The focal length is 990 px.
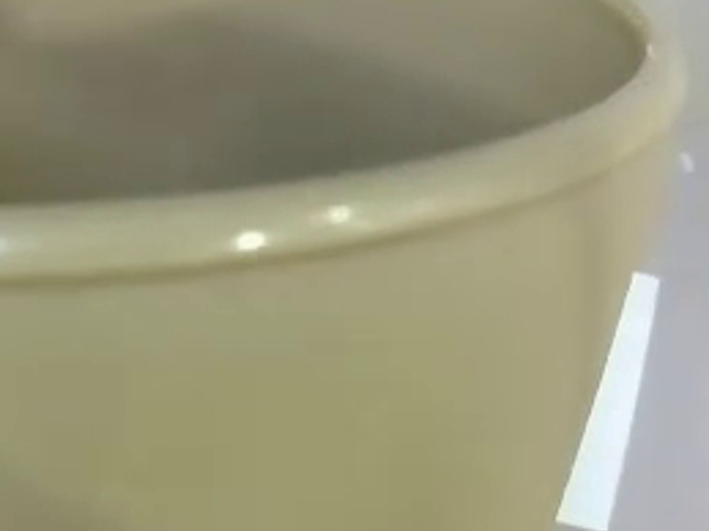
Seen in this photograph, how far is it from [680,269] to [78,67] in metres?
0.128

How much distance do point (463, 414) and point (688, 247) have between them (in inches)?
5.91

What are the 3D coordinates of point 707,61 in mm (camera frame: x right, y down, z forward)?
(75, -43, 199)

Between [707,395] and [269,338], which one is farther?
[707,395]

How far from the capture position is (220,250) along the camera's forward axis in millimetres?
43

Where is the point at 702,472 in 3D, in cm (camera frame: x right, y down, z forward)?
(6.9, 3.8, 18.4)

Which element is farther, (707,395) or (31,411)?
(707,395)

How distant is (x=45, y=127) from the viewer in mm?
111

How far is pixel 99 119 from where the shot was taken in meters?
0.112

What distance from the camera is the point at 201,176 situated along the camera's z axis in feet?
0.376

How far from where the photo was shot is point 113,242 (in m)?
0.042

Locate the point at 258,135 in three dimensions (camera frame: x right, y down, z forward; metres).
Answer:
(-0.011, -0.015, 0.113)

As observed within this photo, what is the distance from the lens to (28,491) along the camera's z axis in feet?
0.155

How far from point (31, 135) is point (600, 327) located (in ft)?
0.241

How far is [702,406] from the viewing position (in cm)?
18.6

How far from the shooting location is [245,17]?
11.0 centimetres

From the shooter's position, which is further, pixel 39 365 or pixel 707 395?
pixel 707 395

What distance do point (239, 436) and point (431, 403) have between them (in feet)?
0.036

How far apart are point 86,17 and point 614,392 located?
12.5cm

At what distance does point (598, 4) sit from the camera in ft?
0.273
